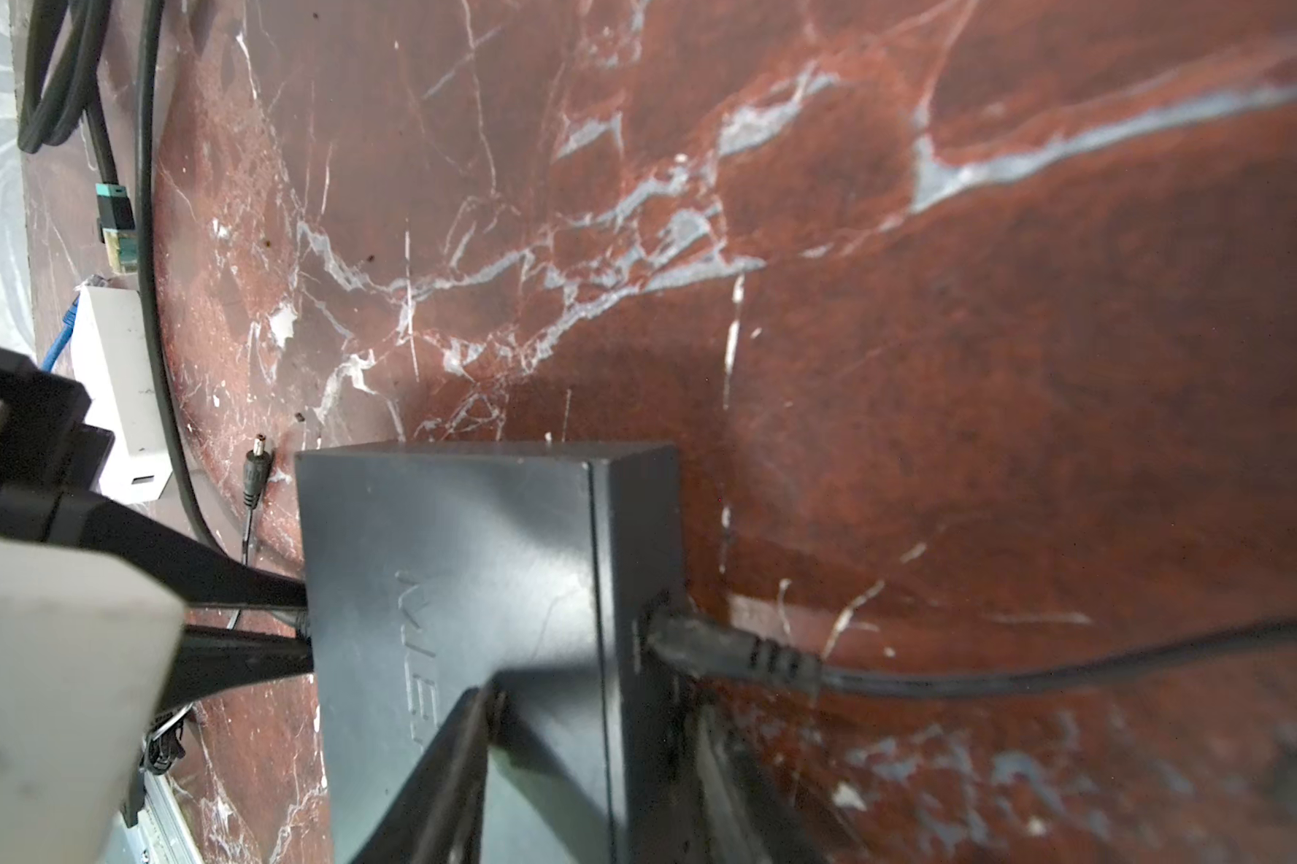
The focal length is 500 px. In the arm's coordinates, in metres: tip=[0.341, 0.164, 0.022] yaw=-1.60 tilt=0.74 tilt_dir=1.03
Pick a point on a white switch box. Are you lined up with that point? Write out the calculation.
White switch box: at (125, 390)
Spot straight below the gripper: (575, 712)
Gap right in the picture ≈ -0.295 m
Gap up in the picture ≈ 0.047 m
Picture right, in the arm's axes = (cos(yaw), sin(yaw)) = (cos(-1.60), sin(-1.60)) = (-0.029, -1.000)
Picture up, in the arm's axes = (-sin(yaw), cos(yaw)) = (1.000, -0.029)
Move = gap right × picture right + gap up × picture up = -0.295 × (-0.029, -1.000) + 0.047 × (1.000, -0.029) = (0.056, 0.294) m
Target = tip + move = (0.341, 0.164) + (0.056, 0.294) = (0.397, 0.458) m
Distance to move = √(0.056² + 0.294²) = 0.299 m
Lined up (within 0.02 m)? 0.299 ≥ 0.02, so no
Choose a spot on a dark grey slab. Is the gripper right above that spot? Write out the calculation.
Dark grey slab: at (444, 565)
Spot straight below the gripper: (575, 712)
Gap right in the picture ≈ -0.025 m
Gap up in the picture ≈ 0.024 m
Picture right, in the arm's axes = (cos(yaw), sin(yaw)) = (cos(-1.60), sin(-1.60)) = (-0.029, -1.000)
Picture up, in the arm's axes = (-sin(yaw), cos(yaw)) = (1.000, -0.029)
Move = gap right × picture right + gap up × picture up = -0.025 × (-0.029, -1.000) + 0.024 × (1.000, -0.029) = (0.025, 0.024) m
Target = tip + move = (0.341, 0.164) + (0.025, 0.024) = (0.366, 0.188) m
Distance to move = √(0.025² + 0.024²) = 0.035 m
Lined up (within 0.02 m)? 0.035 ≥ 0.02, so no
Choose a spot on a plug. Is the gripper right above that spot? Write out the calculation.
Plug: at (256, 471)
Spot straight below the gripper: (575, 712)
Gap right in the picture ≈ -0.167 m
Gap up in the picture ≈ 0.021 m
Picture right, in the arm's axes = (cos(yaw), sin(yaw)) = (cos(-1.60), sin(-1.60)) = (-0.029, -1.000)
Picture up, in the arm's axes = (-sin(yaw), cos(yaw)) = (1.000, -0.029)
Move = gap right × picture right + gap up × picture up = -0.167 × (-0.029, -1.000) + 0.021 × (1.000, -0.029) = (0.026, 0.166) m
Target = tip + move = (0.341, 0.164) + (0.026, 0.166) = (0.367, 0.330) m
Distance to move = √(0.026² + 0.166²) = 0.168 m
Lined up (within 0.02 m)? 0.168 ≥ 0.02, so no
